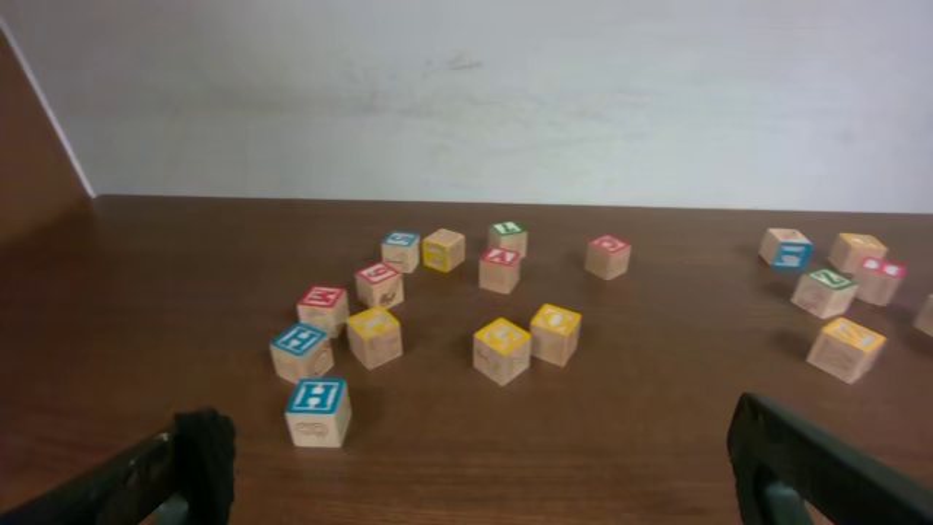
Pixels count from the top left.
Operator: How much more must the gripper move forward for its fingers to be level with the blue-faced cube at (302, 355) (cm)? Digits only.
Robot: 19.6
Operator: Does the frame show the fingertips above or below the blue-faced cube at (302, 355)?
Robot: below
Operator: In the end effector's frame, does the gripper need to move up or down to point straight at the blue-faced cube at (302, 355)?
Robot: down
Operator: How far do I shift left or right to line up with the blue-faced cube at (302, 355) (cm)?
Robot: 11.5 left
